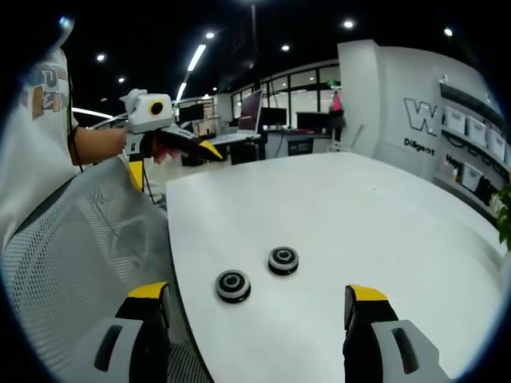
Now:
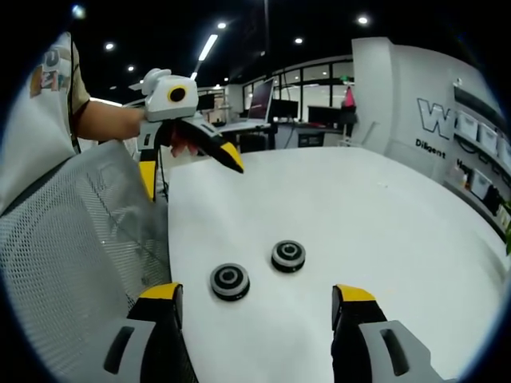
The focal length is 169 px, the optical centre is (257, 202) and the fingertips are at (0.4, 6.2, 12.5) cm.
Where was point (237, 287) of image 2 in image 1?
[240, 290]
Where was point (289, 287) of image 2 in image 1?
[285, 289]
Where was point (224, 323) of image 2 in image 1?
[230, 323]
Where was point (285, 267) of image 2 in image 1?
[281, 271]
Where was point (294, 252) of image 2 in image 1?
[288, 257]
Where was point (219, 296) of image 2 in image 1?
[224, 299]
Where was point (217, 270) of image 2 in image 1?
[221, 276]
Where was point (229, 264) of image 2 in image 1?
[231, 270]
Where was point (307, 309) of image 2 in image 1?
[304, 307]
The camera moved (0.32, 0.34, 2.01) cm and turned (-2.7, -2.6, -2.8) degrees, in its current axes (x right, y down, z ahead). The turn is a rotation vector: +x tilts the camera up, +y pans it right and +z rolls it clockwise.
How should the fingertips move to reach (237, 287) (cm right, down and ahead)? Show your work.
In image 1: (240, 290)
Lens distortion: small
With the camera's turn undone = (240, 290) rotated by (2.7, 2.6, 2.8) degrees = (244, 279)
Disparity in y = 279 - 287 = -8 px, too small to triangulate
Estimated depth ≈ 15.8 cm
Right of the camera ≈ -2.0 cm
Down from the camera ≈ 8.9 cm
From the fingertips = (right, down, depth) - fingertips = (-2.0, 8.9, 15.8) - (0.4, 6.2, 12.5) = (-2.4, 2.7, 3.3) cm
Would closing now pinch that exact spot? no
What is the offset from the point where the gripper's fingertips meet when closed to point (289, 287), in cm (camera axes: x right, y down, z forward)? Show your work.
In image 1: (285, 289)
Lens distortion: small
With the camera's turn undone = (285, 289) rotated by (2.7, 2.6, 2.8) degrees = (288, 281)
Disparity in y = 281 - 287 = -6 px, too small to triangulate
Estimated depth ≈ 17.3 cm
Right of the camera ≈ 3.6 cm
Down from the camera ≈ 9.8 cm
From the fingertips = (right, down, depth) - fingertips = (3.6, 9.8, 17.3) - (0.4, 6.2, 12.5) = (3.2, 3.6, 4.8) cm
Would closing now pinch that exact spot? no
